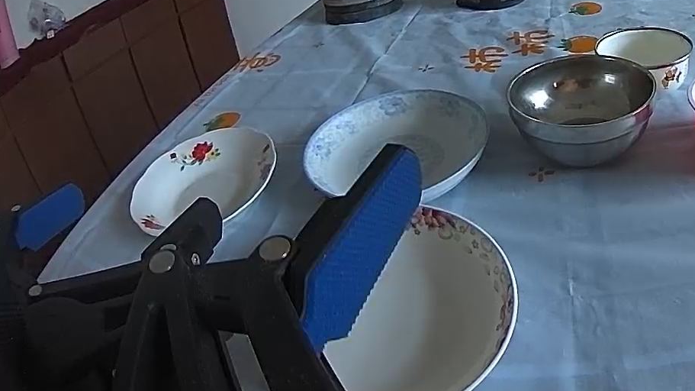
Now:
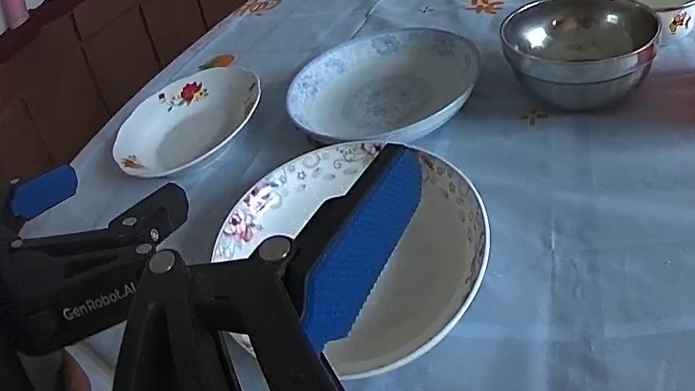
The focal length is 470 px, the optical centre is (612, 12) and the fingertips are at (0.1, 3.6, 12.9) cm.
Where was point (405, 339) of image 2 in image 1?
[446, 384]
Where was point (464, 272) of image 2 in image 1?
[494, 320]
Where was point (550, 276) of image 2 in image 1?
[572, 319]
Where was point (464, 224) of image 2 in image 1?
[491, 277]
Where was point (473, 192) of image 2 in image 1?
[497, 248]
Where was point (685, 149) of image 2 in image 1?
[684, 198]
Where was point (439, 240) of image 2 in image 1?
[468, 293]
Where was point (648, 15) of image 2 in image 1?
[643, 74]
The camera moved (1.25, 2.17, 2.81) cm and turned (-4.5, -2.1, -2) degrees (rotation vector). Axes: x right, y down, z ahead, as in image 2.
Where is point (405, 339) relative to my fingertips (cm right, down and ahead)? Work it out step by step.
Same point in image 1: (446, 384)
Lens distortion: large, but it has little effect on this depth
Corrected for the turn = (446, 384) rotated by (4.5, 2.1, 2) degrees = (462, 318)
Shift in x = 462 - 405 = 57 px
Pixels from centre = 462 - 612 = -150 px
Depth = (focal length × move right - pixels from centre × move ahead) / shift = (470 × 1.25 - (-150) × 2.81) / 57 = (587.5 - (-421.5)) / 57 = 1009 / 57 = 17.7 cm
Right of the camera ≈ -10.4 cm
Down from the camera ≈ 16.5 cm
From the fingertips = (right, down, depth) - fingertips = (-10.4, 16.5, 17.7) - (0.1, 3.6, 12.9) = (-10.5, 12.9, 4.8) cm
If I closed now, would that point be between the fingertips? no
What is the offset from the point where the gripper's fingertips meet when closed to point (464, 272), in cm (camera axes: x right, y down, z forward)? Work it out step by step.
Same point in image 1: (494, 320)
Lens distortion: large, but it has little effect on this depth
Corrected for the turn = (494, 320) rotated by (4.5, 2.1, 2) degrees = (508, 264)
Shift in x = 508 - 464 = 44 px
Pixels from centre = 508 - 612 = -104 px
Depth = (focal length × move right - pixels from centre × move ahead) / shift = (470 × 1.25 - (-104) × 2.81) / 44 = (587.5 - (-292.24)) / 44 = 879.74 / 44 = 20.0 cm
Right of the camera ≈ -7.4 cm
Down from the camera ≈ 12.9 cm
From the fingertips = (right, down, depth) - fingertips = (-7.4, 12.9, 20.0) - (0.1, 3.6, 12.9) = (-7.5, 9.3, 7.1) cm
If I closed now, would that point be between the fingertips? no
